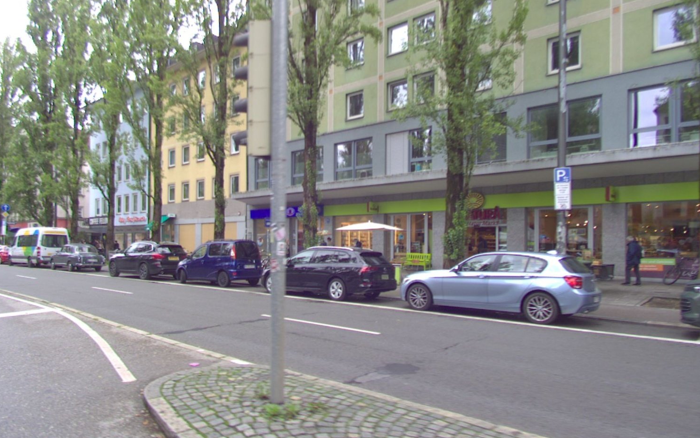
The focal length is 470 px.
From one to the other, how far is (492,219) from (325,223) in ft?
33.4

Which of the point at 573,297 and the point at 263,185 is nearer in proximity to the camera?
the point at 573,297

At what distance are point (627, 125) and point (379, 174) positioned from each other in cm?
1124

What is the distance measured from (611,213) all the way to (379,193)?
10495 millimetres

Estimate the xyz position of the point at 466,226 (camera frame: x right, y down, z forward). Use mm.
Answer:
(3922, 269, 16302)

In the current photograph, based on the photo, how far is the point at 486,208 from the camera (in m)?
21.7

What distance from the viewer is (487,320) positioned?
393 inches

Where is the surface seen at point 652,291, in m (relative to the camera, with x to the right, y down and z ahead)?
(9.43, 2.22, 15.49)

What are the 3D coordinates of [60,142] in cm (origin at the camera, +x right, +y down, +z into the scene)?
(-2453, -627, 3823)

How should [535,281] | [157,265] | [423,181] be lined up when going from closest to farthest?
[535,281]
[157,265]
[423,181]

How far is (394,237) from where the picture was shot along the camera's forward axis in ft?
82.3

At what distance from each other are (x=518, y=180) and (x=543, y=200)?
1283 millimetres

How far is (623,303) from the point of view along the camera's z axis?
1275cm

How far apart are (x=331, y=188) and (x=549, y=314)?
16.8 meters

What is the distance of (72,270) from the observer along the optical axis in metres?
25.0

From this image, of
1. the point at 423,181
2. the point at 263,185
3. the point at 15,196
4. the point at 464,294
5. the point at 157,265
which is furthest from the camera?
the point at 15,196

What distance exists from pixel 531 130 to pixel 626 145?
14.3ft

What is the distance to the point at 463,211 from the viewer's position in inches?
649

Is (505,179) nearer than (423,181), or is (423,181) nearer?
(505,179)

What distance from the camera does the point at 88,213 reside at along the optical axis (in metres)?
59.2

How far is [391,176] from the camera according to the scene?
75.2ft

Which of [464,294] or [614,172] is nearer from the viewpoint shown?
[464,294]

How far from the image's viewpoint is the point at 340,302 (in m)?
12.8
